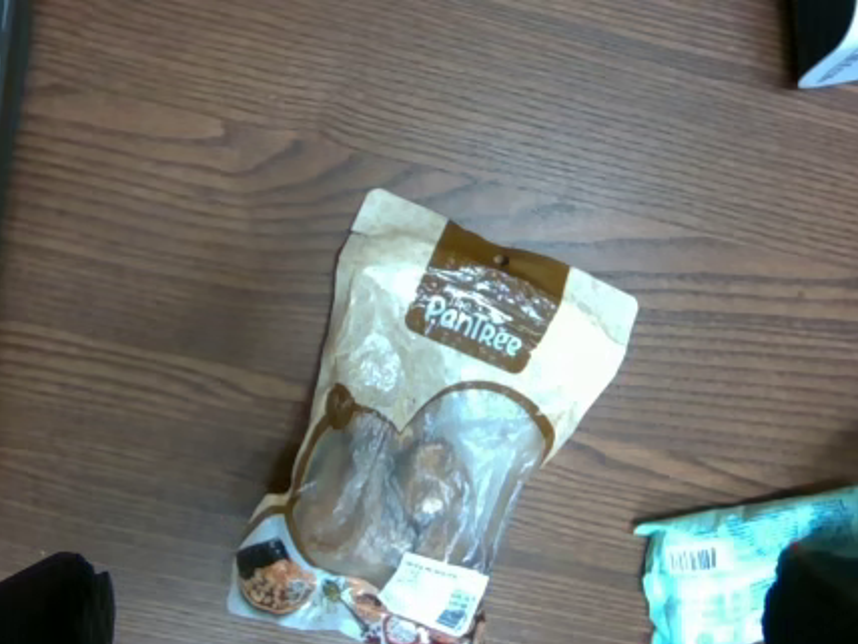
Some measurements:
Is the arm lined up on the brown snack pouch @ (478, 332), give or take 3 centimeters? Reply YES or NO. NO
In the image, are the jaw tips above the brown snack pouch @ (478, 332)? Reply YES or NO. NO
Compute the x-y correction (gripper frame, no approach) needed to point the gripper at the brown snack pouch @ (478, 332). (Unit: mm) right: 32 millimeters / down: 60 millimeters
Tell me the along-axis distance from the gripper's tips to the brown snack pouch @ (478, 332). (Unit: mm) ~235 millimeters
